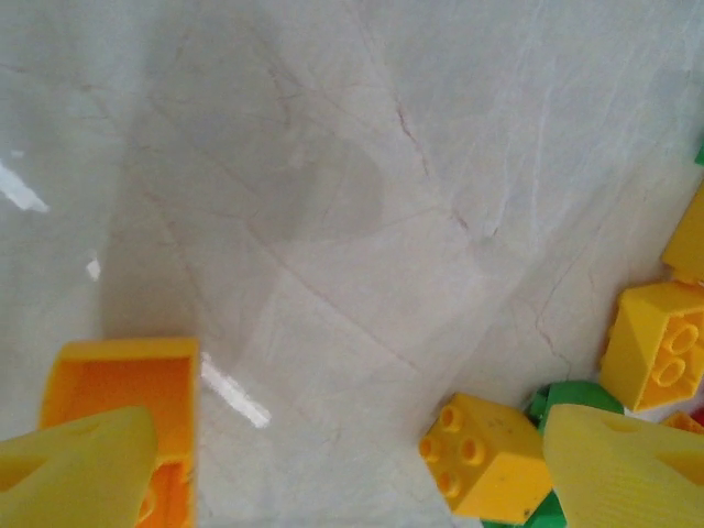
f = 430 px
1. How far does the TCP still need to travel forward to reach the level of the orange brick at 128,385? Answer in a sentence.
For the fingertips to be even with the orange brick at 128,385, the arm must advance 1.7 centimetres.
2. distance left right from fingers to the orange brick at 128,385? Answer in a sentence.
To line the gripper up with the orange brick at 128,385, it needs to move 5.6 centimetres left.
3. Tell me whether the jaws would still fall short of the yellow brick at 484,455 once pushed 2 centimetres along their axis. Return a boolean.
True
4. How far is the yellow brick at 484,455 laterally from where the fingertips are? Answer in a sentence.
The sideways correction needed to align the end effector with the yellow brick at 484,455 is 4.8 centimetres right.
